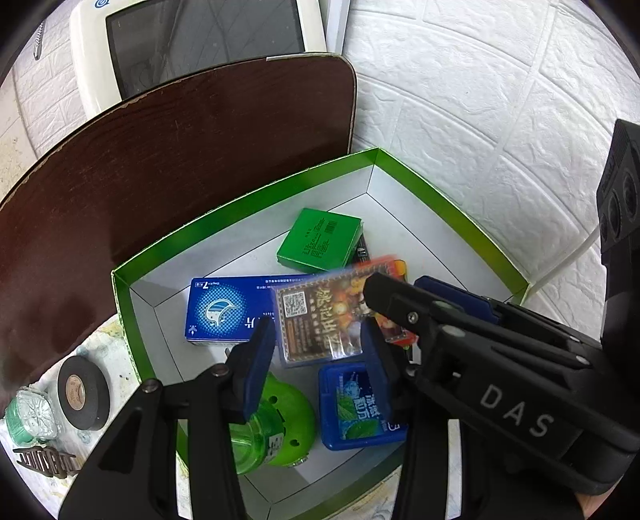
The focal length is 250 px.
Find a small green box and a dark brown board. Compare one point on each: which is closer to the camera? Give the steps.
Small green box: pixel (321, 239), depth ≈ 21.0 cm
Dark brown board: pixel (179, 160), depth ≈ 13.1 cm
Depths: 13.1 < 21.0
Closer: dark brown board
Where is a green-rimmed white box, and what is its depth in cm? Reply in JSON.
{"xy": [248, 192], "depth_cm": 19.2}
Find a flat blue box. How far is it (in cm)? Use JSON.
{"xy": [228, 308], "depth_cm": 17.9}
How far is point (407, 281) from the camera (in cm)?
23.1
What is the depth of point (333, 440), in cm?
10.6
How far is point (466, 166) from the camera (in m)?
0.173
